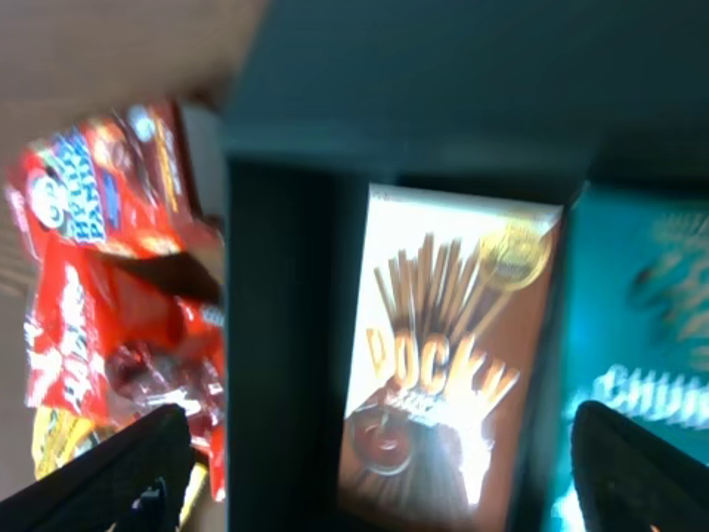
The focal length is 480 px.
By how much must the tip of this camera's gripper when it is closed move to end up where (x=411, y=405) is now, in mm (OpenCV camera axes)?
(20, 24, 104)

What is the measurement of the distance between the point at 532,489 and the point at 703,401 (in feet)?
0.251

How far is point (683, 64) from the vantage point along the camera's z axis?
0.111m

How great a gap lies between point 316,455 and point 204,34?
0.234 metres

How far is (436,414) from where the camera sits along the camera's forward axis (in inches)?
7.63

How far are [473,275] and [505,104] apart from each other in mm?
72

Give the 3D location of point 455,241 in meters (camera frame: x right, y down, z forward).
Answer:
(0.039, -0.009, 0.184)

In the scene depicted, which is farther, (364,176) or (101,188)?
(101,188)

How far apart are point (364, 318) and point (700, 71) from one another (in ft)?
0.465

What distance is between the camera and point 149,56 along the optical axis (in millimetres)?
287

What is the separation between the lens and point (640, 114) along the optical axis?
0.112 m

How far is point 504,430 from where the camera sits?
182 mm

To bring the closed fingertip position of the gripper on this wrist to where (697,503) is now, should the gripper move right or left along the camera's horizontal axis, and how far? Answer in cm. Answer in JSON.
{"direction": "right", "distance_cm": 4.0}

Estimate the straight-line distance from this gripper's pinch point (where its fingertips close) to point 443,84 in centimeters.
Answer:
9.9

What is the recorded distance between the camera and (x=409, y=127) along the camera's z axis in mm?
137

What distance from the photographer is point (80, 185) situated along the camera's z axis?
26.1 centimetres

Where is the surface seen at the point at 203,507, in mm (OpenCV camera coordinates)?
(-95, 153, 307)

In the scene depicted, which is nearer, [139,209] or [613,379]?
[613,379]

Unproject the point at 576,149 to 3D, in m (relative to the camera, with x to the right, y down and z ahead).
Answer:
(0.058, -0.030, 0.121)

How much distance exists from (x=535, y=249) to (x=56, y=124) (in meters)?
0.325

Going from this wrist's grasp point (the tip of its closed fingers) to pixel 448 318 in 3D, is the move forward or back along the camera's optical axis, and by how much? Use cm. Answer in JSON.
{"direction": "forward", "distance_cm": 9.2}

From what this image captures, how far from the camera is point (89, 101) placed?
1.031 ft

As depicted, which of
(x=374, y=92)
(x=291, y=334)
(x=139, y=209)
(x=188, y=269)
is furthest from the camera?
(x=188, y=269)

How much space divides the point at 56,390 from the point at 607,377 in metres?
0.307

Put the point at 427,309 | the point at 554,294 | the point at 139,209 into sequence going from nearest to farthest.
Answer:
the point at 554,294 < the point at 427,309 < the point at 139,209

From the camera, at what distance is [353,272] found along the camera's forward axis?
23.4cm
